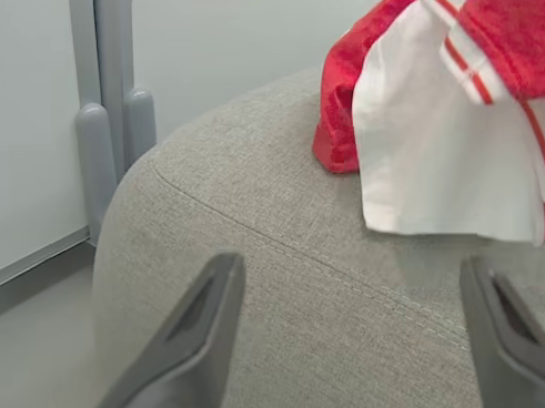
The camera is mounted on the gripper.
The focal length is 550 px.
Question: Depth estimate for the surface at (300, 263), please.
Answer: 304 millimetres

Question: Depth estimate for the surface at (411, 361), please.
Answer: 267 millimetres

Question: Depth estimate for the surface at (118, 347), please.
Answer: 394 millimetres

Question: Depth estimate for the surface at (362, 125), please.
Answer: 297 millimetres

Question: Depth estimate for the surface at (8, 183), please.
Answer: 584 millimetres

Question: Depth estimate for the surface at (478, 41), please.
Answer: 219 millimetres

